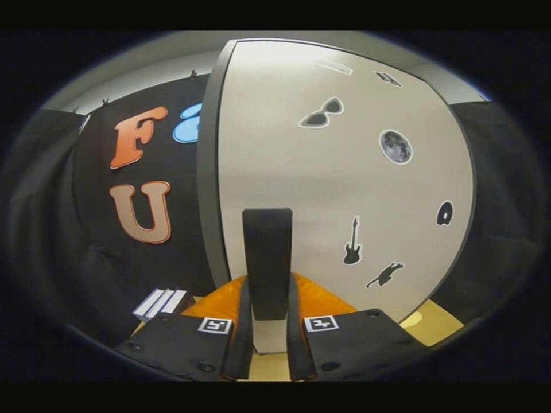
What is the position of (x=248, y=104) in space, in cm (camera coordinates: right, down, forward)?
(-2.4, -11.0, 15.1)

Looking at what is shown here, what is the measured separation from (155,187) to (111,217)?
311 mm

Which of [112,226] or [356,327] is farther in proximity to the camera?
[112,226]

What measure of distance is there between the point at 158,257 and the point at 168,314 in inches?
28.58

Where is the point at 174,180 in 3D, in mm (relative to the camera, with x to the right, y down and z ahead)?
(-359, -109, 600)

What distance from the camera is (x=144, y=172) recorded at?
0.58 m

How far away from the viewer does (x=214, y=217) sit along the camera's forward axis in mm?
160

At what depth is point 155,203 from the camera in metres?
0.59

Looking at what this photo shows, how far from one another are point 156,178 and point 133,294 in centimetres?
69.4

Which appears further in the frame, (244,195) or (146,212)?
(146,212)

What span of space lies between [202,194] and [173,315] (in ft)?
0.39

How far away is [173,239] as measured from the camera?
2.041 ft

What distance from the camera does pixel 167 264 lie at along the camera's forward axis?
2.102ft

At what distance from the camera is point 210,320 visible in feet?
0.24

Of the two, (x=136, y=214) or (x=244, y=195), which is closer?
(x=244, y=195)

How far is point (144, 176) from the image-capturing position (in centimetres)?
58.5

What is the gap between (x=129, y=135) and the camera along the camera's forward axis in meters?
0.58

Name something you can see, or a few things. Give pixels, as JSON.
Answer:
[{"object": "pale cabinet door", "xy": [333, 189]}]
